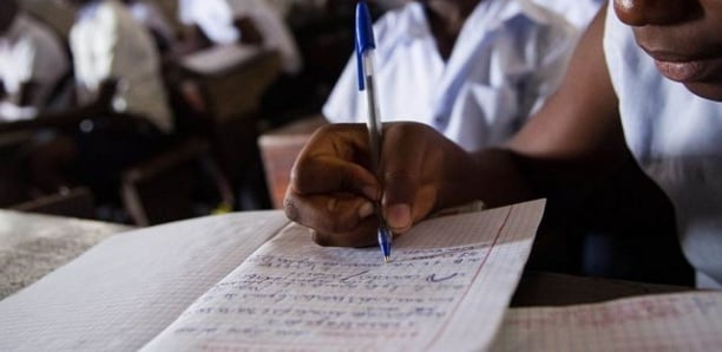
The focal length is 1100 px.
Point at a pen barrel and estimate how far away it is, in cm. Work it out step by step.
Position in the image: (373, 112)
Edge pixels: (368, 50), (379, 180)
Span in the image = sqrt((379 - 368)^2 + (180 - 50)^2) = 130 px
True span ≈ 8.0 cm
Depth = focal length * true span / span in the image = 1100 * 8.0 / 130 = 67.7 cm
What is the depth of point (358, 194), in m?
0.685
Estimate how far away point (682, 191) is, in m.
0.741
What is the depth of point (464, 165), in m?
0.769
